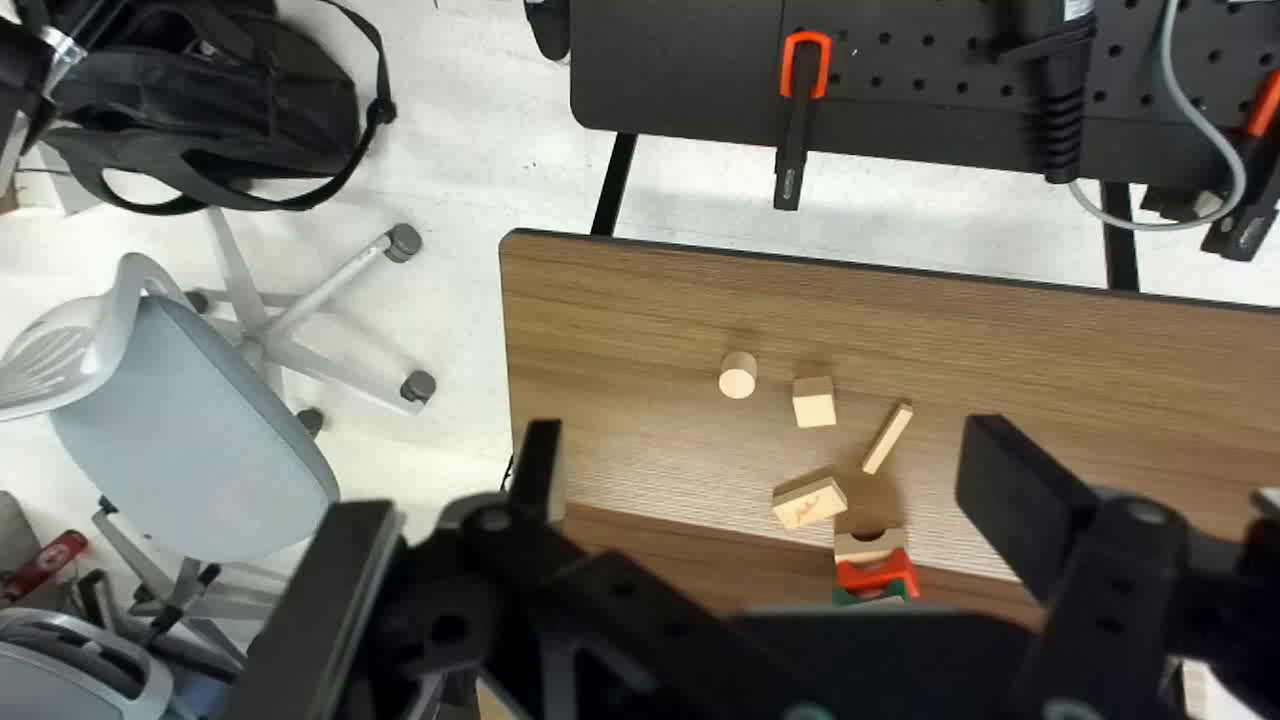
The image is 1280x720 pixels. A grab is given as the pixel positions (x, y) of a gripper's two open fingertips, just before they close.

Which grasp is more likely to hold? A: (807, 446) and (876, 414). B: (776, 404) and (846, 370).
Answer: B

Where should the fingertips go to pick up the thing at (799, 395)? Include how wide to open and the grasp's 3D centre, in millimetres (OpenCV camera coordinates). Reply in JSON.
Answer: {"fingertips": [[781, 399], [846, 391]], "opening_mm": 54, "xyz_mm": [145, 28, 613]}

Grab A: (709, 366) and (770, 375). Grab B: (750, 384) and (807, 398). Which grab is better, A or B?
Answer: A

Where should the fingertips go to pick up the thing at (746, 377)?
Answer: [[711, 363], [768, 375]]

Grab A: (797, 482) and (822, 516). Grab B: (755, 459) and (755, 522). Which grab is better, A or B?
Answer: A

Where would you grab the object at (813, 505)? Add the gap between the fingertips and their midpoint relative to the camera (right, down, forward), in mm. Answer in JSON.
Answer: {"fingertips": [[797, 478], [824, 520]], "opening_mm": 52, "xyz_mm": [156, 126, 668]}

